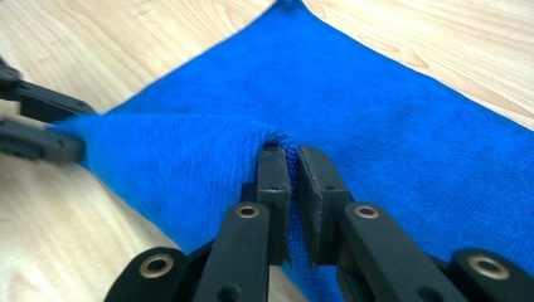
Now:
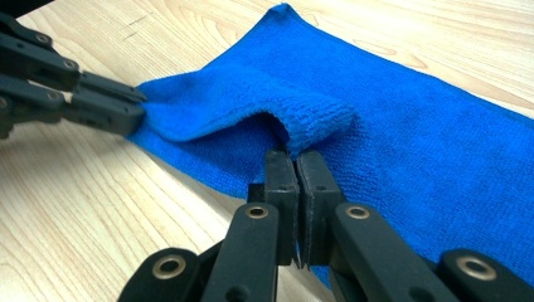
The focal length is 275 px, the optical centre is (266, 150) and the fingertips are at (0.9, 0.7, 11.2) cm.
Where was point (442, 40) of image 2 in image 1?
[445, 42]
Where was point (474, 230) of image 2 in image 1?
[450, 224]
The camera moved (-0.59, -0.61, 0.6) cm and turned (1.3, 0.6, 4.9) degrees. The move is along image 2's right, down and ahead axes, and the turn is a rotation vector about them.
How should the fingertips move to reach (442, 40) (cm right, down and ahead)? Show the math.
In image 1: (445, 42)
Lens distortion: small
Corrected for the turn = (445, 42) rotated by (-1.3, -0.6, -4.9) degrees = (430, 35)
Parallax in x = 430 - 442 = -12 px
Pixels from centre = 430 - 266 = 164 px
Depth = (focal length × move right - pixels from centre × move ahead) / parallax = (275 × (-0.59) - 164 × 0.6) / (-12) = (-162.25 - 98.4) / (-12) = -260.65 / (-12) = 21.7 cm
Right of the camera ≈ 14.1 cm
Down from the camera ≈ -8.8 cm
Offset = (right, down, depth) - fingertips = (14.1, -8.8, 21.7) - (0.9, 0.7, 11.2) = (13.2, -9.5, 10.5) cm
Between the fingers? no
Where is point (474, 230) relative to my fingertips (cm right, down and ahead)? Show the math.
In image 1: (450, 224)
Lens distortion: small
Corrected for the turn = (450, 224) rotated by (-1.3, -0.6, -4.9) degrees = (453, 214)
Parallax in x = 453 - 474 = -21 px
Pixels from centre = 453 - 266 = 187 px
Depth = (focal length × move right - pixels from centre × move ahead) / parallax = (275 × (-0.59) - 187 × 0.6) / (-21) = (-162.25 - 112.2) / (-21) = -274.45 / (-21) = 13.1 cm
Right of the camera = (x - centre x) × depth / focal length = (474 - 266) × 13.1 / 275 = 9.9 cm
Down from the camera = (y - centre y) × depth / focal length = (230 - 150) × 13.1 / 275 = 3.8 cm
Offset = (right, down, depth) - fingertips = (9.9, 3.8, 13.1) - (0.9, 0.7, 11.2) = (9.0, 3.1, 1.9) cm
Between the fingers? no
